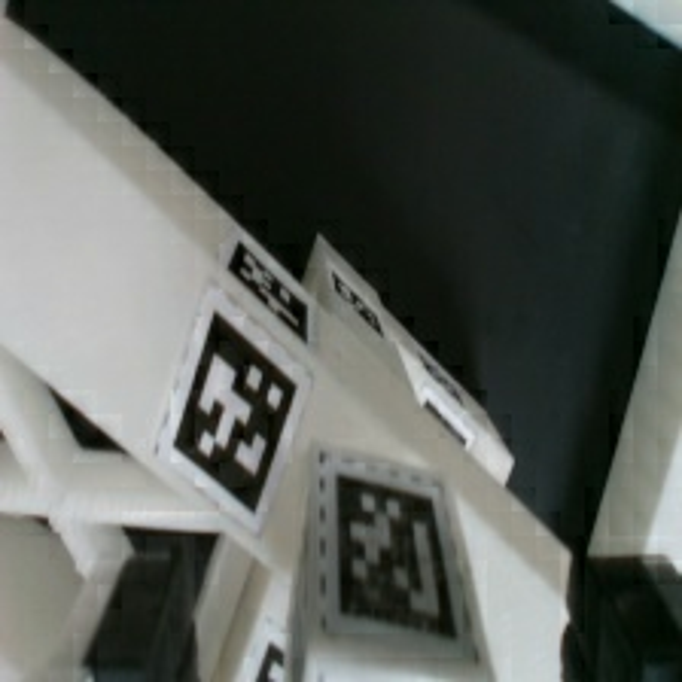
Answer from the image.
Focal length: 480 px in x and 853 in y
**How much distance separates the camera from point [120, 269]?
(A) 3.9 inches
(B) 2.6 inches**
(A) 3.9 inches

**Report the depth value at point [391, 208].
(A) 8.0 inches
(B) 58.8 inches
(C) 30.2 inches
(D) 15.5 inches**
(A) 8.0 inches

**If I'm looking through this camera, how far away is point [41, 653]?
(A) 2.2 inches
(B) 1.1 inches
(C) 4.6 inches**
(C) 4.6 inches

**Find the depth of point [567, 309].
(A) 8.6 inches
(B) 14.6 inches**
(A) 8.6 inches

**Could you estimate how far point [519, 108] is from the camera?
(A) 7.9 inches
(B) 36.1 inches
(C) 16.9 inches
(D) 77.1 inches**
(A) 7.9 inches

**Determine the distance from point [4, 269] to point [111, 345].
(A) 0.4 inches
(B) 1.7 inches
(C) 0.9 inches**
(C) 0.9 inches

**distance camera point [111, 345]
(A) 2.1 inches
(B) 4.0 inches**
(B) 4.0 inches

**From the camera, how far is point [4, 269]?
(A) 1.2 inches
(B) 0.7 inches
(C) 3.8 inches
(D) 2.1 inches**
(C) 3.8 inches

